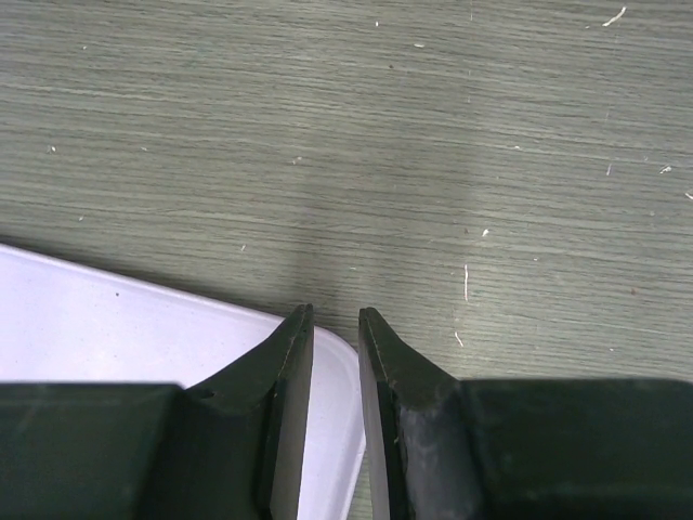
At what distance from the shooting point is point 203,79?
7.75 inches

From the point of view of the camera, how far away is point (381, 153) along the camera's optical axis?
196mm

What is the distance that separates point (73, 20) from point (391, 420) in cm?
23.4

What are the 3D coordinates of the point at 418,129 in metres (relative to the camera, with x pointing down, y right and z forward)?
(-0.062, 0.036, 0.195)

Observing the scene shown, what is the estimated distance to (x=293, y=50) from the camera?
19.5cm

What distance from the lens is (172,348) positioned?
20.3 centimetres

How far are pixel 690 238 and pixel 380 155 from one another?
147 mm

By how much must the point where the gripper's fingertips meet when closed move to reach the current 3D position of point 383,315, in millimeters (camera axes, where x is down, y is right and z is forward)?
(6, 22, 51)

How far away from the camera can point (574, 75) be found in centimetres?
19.1

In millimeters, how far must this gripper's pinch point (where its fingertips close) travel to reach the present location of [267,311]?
62

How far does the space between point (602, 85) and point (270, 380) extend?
20.1 cm

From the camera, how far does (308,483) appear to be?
205mm

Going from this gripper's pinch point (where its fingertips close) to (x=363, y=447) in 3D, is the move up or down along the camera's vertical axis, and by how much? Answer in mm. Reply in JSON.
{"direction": "down", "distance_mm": 69}

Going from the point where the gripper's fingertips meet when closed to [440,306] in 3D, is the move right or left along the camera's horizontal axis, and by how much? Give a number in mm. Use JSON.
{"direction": "right", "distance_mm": 49}

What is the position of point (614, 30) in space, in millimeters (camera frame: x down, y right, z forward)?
(-105, 123, 190)

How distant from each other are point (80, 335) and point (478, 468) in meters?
0.22

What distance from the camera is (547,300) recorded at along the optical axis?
197 mm

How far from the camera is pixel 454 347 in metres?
0.20

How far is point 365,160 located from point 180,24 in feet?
0.35

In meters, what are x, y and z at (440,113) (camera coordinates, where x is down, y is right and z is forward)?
(-0.069, 0.046, 0.194)

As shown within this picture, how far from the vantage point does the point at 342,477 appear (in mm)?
204

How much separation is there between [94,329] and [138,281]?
0.03 m
